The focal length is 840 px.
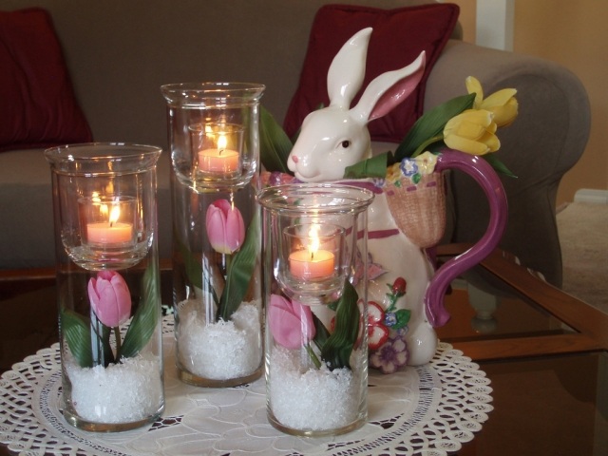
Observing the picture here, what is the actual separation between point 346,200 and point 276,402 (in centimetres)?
17

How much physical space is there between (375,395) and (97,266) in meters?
0.28

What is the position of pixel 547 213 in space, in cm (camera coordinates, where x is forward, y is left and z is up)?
(199, -58, 3)

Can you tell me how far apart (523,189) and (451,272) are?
1220 millimetres

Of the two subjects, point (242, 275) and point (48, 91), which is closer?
point (242, 275)

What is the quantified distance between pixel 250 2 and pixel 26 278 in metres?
1.48

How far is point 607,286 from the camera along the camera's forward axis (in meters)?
2.56

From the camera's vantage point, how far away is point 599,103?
136 inches

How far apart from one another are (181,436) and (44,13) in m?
1.97

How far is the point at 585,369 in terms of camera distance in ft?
2.77

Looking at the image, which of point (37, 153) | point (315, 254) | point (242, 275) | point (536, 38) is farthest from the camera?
point (536, 38)

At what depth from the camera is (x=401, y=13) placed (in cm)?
228

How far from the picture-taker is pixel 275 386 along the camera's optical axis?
67 centimetres

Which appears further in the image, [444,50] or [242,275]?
[444,50]

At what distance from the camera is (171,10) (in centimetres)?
244

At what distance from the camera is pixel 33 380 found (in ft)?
2.68

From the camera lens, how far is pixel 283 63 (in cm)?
243

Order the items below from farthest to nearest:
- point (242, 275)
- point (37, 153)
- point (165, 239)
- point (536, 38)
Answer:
point (536, 38) → point (37, 153) → point (165, 239) → point (242, 275)

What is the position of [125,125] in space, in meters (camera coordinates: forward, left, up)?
(2.40, 0.51, 0.29)

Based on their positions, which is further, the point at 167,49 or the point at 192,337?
the point at 167,49

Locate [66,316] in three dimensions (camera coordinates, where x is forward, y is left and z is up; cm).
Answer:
(68, 19, -7)

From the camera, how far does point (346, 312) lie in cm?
67

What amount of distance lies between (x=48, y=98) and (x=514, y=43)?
1986mm
